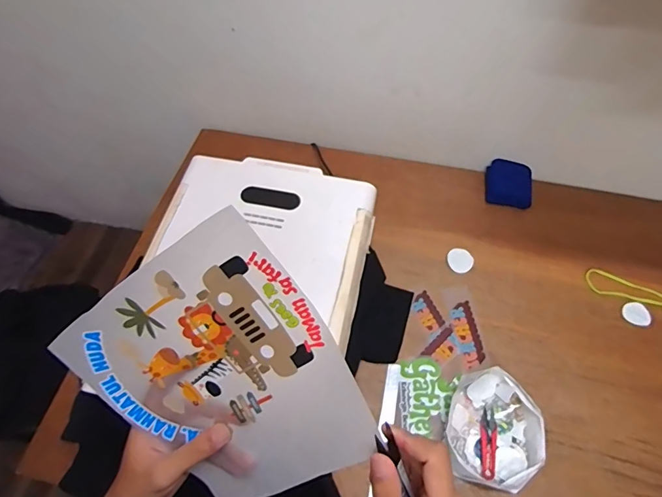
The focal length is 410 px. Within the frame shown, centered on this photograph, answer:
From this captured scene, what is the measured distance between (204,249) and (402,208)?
2.636 ft

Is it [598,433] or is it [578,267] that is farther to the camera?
[578,267]

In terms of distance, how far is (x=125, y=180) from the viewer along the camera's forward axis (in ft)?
5.95

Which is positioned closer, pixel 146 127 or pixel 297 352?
pixel 297 352

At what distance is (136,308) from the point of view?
0.31 metres

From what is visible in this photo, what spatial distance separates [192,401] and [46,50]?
4.128 feet

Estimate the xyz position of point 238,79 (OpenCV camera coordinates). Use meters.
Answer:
(-0.249, -0.454, 1.107)

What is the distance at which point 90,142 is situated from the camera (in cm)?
158.3

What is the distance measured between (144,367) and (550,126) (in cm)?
101.4

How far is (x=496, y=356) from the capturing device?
853 millimetres

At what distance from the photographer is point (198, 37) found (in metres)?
1.44

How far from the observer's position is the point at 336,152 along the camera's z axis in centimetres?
115.0

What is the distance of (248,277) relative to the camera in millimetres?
298

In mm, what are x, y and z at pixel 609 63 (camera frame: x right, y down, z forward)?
(581, -385, 860)

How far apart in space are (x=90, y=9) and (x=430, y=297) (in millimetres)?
1160

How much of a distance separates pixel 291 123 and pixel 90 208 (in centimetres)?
124.6

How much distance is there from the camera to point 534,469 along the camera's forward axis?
2.318 feet

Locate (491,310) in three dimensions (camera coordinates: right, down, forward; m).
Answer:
(0.348, 0.135, 0.895)

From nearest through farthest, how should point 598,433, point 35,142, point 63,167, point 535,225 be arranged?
1. point 598,433
2. point 535,225
3. point 35,142
4. point 63,167

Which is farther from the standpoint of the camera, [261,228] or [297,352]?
[261,228]

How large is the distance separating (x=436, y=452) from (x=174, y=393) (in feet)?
0.70

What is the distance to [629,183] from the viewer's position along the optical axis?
1006mm

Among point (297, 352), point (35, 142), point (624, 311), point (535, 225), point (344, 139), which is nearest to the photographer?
point (297, 352)
